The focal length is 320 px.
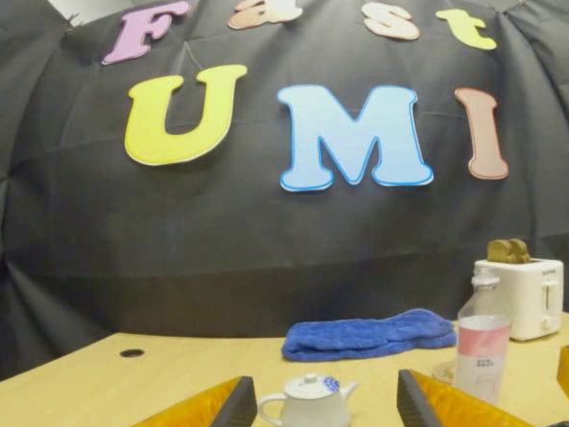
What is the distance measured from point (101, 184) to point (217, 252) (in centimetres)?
41.6

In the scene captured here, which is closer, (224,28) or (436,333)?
(436,333)

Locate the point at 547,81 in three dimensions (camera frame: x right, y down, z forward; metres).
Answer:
(0.887, -0.583, 0.701)

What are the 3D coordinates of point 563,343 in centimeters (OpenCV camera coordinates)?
(50.8, 25.6, 34.4)

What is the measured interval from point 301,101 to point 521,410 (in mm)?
851

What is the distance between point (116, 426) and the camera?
10.05 inches

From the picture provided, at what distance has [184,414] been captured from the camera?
9.3 cm

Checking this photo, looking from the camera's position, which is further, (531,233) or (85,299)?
(85,299)

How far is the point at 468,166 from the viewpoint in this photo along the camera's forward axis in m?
0.713

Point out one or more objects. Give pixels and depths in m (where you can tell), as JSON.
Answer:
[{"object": "water bottle", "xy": [482, 338]}, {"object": "blue towel", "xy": [368, 335], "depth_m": 0.551}, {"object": "white teapot", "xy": [311, 410], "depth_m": 0.250}, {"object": "white toaster", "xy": [523, 293], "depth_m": 0.423}]

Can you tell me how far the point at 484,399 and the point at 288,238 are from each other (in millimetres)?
552

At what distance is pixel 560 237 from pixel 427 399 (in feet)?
3.015

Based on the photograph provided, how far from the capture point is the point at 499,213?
687 millimetres

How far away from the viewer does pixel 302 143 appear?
749mm

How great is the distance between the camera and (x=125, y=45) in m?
0.880

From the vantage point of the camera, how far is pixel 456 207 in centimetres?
69.8

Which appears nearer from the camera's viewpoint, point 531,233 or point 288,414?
point 288,414

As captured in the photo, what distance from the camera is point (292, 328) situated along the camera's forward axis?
662 mm
